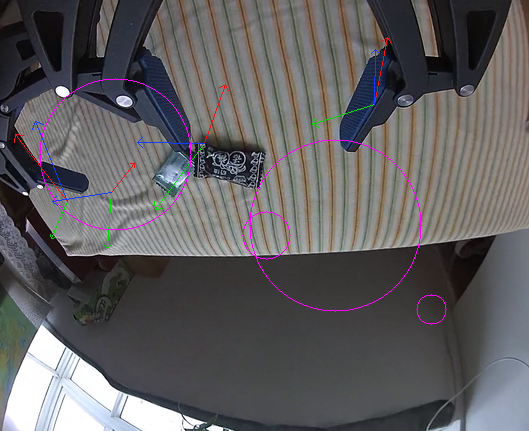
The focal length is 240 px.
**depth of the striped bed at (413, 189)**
About 14.5 cm

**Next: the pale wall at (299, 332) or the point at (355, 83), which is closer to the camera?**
The point at (355, 83)

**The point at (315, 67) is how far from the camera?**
About 11.2 cm

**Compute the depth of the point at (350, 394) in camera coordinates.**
About 37.5 cm

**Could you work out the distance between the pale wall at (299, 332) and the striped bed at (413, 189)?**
About 48.8 cm

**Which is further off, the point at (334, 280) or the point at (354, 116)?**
The point at (334, 280)

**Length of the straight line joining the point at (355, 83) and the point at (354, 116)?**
About 4.0 cm

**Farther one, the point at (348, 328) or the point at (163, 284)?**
The point at (163, 284)

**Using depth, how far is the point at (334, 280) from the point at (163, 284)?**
About 56.6 cm

